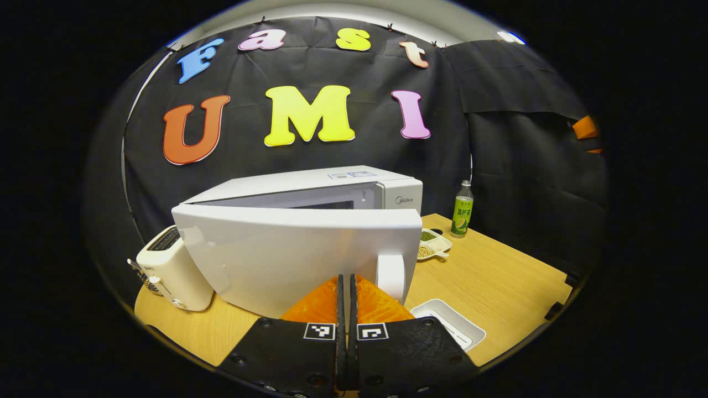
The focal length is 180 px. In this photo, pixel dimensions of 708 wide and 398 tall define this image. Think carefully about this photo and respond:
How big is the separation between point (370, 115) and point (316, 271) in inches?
28.00

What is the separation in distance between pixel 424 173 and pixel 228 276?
821 millimetres

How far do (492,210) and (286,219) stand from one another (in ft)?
3.23

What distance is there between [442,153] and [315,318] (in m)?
0.91

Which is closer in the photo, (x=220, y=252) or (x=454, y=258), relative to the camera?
(x=220, y=252)

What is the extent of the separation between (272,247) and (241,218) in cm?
4.0

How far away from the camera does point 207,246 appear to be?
0.486ft

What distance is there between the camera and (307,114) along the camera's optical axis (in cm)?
57.3

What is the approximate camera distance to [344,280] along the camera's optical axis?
14.5 centimetres

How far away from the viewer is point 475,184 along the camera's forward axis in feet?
2.65

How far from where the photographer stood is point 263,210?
0.14 metres

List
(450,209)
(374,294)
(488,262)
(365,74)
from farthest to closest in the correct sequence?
1. (450,209)
2. (365,74)
3. (488,262)
4. (374,294)

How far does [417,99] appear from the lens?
684 millimetres

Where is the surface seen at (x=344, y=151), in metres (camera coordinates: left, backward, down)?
(0.030, -0.653, -0.223)

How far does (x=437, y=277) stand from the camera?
1.098 feet

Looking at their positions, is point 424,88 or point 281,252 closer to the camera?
point 281,252

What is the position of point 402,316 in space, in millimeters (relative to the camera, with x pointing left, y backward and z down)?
(-29, -77, 73)

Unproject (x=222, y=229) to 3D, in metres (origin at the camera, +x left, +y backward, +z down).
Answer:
(0.126, -0.137, 0.030)

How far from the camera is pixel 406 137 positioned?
71.1cm

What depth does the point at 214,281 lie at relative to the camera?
0.18 m

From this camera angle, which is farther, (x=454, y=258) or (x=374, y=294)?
(x=454, y=258)

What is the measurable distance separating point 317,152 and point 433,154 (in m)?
0.54

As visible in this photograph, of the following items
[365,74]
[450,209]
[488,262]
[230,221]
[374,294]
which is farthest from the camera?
[450,209]
